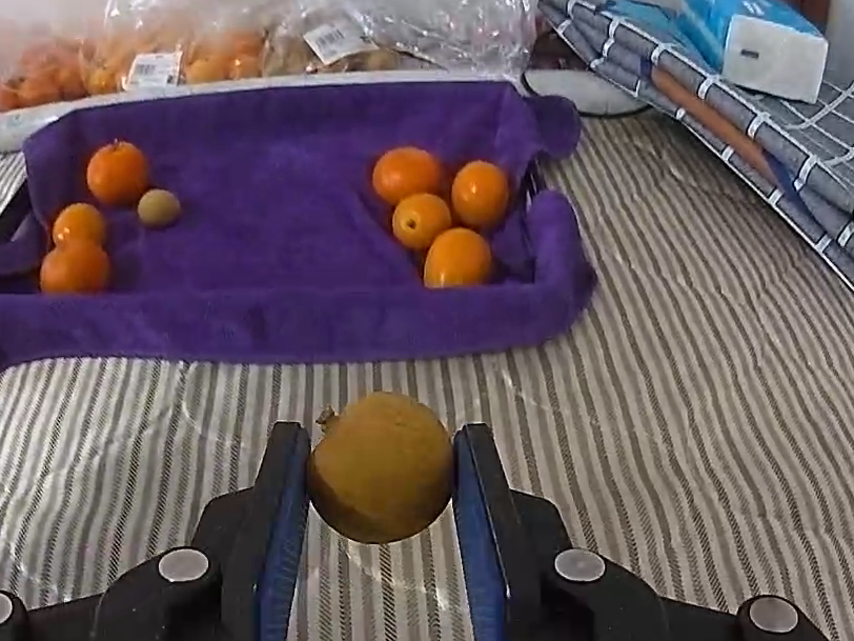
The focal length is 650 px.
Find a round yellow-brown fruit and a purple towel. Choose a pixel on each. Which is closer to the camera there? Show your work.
Round yellow-brown fruit: pixel (382, 467), depth ~ 10.7 cm
Purple towel: pixel (264, 236), depth ~ 36.9 cm
Depths: 10.7 < 36.9
Closer to the camera: round yellow-brown fruit
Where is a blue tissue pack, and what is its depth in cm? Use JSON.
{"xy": [753, 52], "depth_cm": 40.0}
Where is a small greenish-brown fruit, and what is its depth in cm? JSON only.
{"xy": [159, 207], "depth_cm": 37.3}
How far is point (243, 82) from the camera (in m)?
0.459
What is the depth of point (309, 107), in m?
0.437
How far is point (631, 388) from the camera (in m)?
0.282
